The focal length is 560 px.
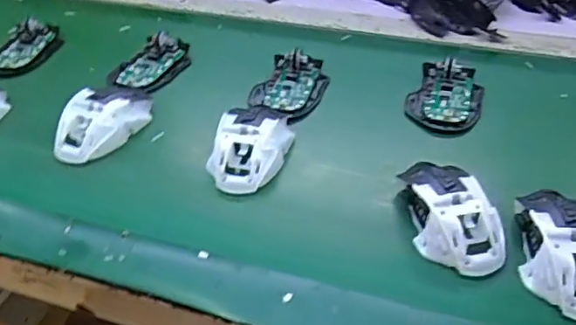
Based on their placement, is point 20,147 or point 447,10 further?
point 447,10

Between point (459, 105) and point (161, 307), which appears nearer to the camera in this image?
point (161, 307)

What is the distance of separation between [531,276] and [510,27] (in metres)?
0.39

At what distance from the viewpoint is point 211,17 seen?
2.545 ft

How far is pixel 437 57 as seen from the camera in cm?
64.9

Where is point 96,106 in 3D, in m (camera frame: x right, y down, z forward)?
(-0.189, -0.055, 0.552)

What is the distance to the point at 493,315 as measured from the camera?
391mm

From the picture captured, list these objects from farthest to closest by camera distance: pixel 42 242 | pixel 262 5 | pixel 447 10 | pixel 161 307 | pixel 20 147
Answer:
pixel 262 5 > pixel 447 10 > pixel 20 147 > pixel 42 242 > pixel 161 307

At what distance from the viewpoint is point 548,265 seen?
0.39m

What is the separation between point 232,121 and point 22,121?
0.24 meters

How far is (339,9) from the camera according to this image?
2.517 ft

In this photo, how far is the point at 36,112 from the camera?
0.61 m

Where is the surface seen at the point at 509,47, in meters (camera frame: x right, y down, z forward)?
(0.263, -0.136, 0.666)

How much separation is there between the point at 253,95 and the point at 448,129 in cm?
21.1

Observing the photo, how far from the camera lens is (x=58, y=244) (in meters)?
0.45

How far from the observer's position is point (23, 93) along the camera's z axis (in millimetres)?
626

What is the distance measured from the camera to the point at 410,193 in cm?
45.3

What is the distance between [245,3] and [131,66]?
9.22 inches

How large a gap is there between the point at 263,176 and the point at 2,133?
0.29m

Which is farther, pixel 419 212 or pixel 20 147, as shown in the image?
pixel 20 147

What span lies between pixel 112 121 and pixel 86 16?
1.082ft

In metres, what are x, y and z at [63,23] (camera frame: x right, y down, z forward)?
(-0.316, -0.196, 0.788)

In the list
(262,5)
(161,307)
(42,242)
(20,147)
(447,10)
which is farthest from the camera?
(262,5)
